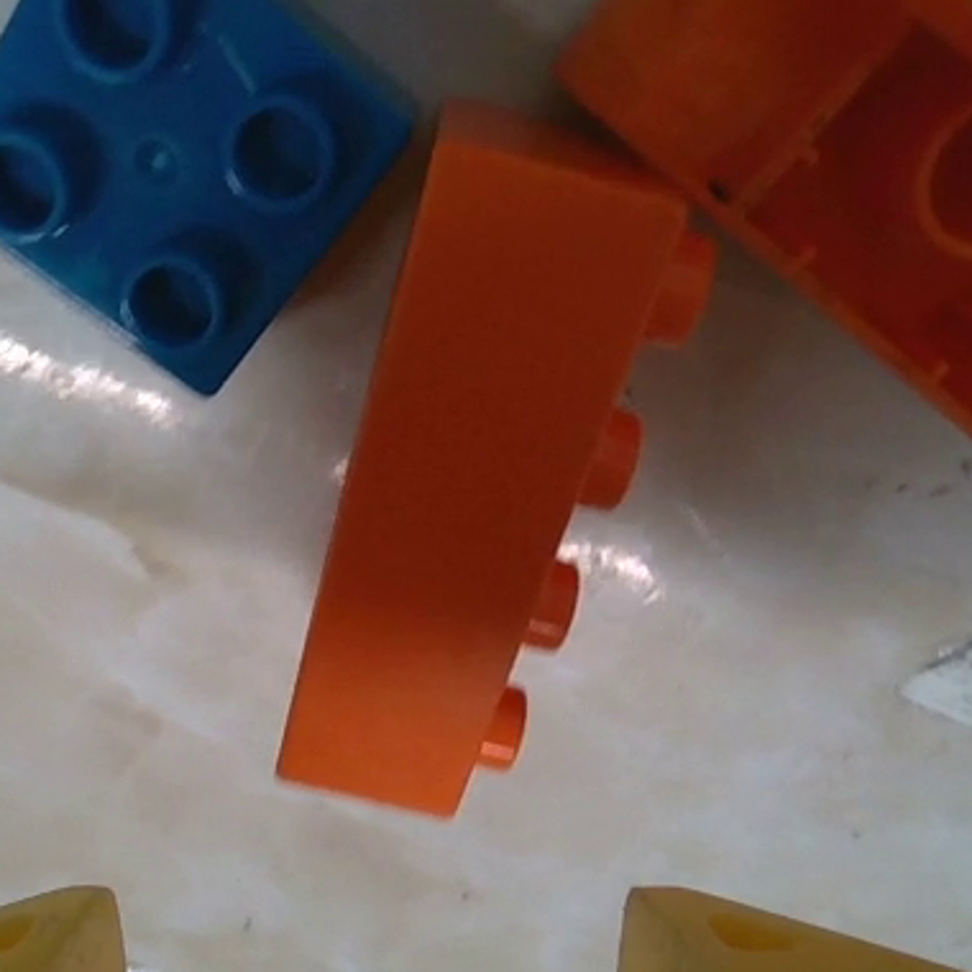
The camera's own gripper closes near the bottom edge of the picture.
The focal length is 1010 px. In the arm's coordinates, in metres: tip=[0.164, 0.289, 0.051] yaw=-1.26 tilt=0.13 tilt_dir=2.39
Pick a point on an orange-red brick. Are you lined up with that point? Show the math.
Orange-red brick: at (469, 456)
Going straight down, the gripper lands at: (386, 829)
Gap right in the image: about 0.006 m
Gap up in the image: about 0.043 m
Image right, in the arm's axes = (cos(yaw), sin(yaw)) = (cos(-1.26), sin(-1.26)) = (0.306, -0.952)
Image up, in the arm's axes = (-sin(yaw), cos(yaw)) = (0.952, 0.306)
Move = gap right * image right + gap up * image up = 0.006 * (0.306, -0.952) + 0.043 * (0.952, 0.306) = (0.043, 0.007) m
New position = tip + move = (0.164, 0.289) + (0.043, 0.007) = (0.207, 0.296) m
Length of the move = sqrt(0.043^2 + 0.007^2) = 0.044 m
Lined up (within 0.02 m)? 0.044 >= 0.02, so no
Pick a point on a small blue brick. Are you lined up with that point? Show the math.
Small blue brick: at (167, 159)
Going straight down, the gripper lands at: (386, 829)
Gap right in the image: about -0.020 m
Gap up in the image: about 0.063 m
Image right, in the arm's axes = (cos(yaw), sin(yaw)) = (cos(-1.26), sin(-1.26)) = (0.306, -0.952)
Image up, in the arm's axes = (-sin(yaw), cos(yaw)) = (0.952, 0.306)
Move = gap right * image right + gap up * image up = -0.020 * (0.306, -0.952) + 0.063 * (0.952, 0.306) = (0.054, 0.038) m
New position = tip + move = (0.164, 0.289) + (0.054, 0.038) = (0.218, 0.327) m
Length of the move = sqrt(0.054^2 + 0.038^2) = 0.066 m
Lined up (within 0.02 m)? 0.066 >= 0.02, so no
